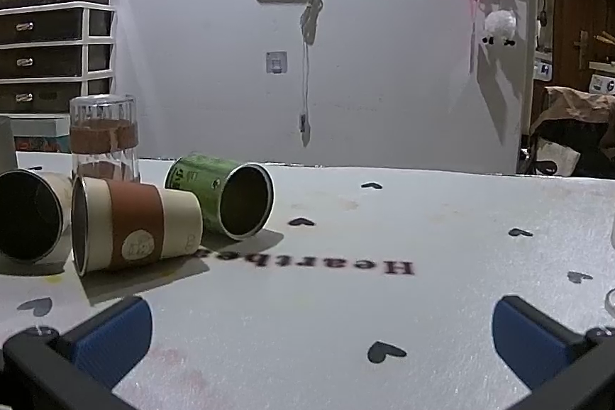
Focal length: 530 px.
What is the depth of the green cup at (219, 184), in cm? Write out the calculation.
True size ≈ 6.7 cm
Edge pixels: (212, 230), (224, 159)
Apparent size = √((224 − 212)² + (230 − 159)²) = 72 px
Depth = focal length × true size ÷ apparent size = 530 × 6.7 ÷ 72 = 49.3 cm
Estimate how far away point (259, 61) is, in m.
1.348
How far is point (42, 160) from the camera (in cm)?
77.2
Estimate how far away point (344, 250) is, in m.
0.478
